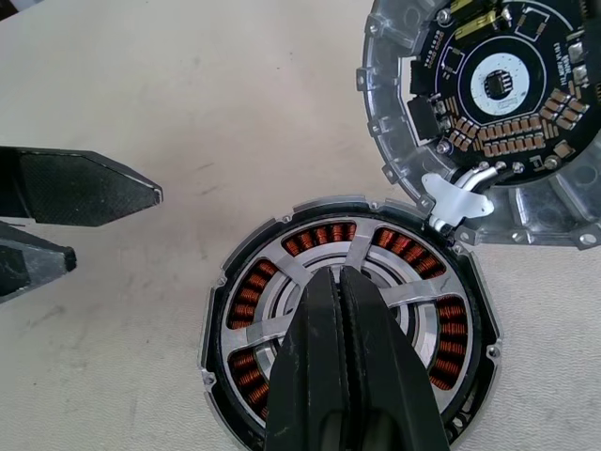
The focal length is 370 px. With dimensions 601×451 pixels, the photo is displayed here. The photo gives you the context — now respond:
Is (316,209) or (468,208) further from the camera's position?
(316,209)

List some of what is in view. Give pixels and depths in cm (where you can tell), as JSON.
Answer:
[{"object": "spoked rotor", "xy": [282, 324]}, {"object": "lid", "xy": [554, 202], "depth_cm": 9.3}]

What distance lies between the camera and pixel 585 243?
88mm

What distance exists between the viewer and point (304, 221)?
14.1 centimetres

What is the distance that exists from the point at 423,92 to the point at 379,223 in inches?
1.80

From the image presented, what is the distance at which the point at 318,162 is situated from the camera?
0.667 ft

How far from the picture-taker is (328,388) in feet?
0.202

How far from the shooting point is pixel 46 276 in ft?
0.294

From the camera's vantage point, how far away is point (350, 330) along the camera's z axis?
0.254 ft

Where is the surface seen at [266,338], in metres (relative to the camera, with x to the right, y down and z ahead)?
(-0.009, 0.036, 0.116)

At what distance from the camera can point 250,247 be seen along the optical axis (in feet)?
0.459

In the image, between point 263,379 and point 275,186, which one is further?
point 275,186

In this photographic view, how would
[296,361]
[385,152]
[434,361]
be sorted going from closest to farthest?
[296,361]
[434,361]
[385,152]

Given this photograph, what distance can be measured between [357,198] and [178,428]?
10.5 centimetres

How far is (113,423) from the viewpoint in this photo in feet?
0.451

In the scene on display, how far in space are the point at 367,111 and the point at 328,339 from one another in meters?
0.089

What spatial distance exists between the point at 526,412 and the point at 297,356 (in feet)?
0.292

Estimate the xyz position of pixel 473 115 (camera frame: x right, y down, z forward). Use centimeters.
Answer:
(5.1, -3.1, 10.6)
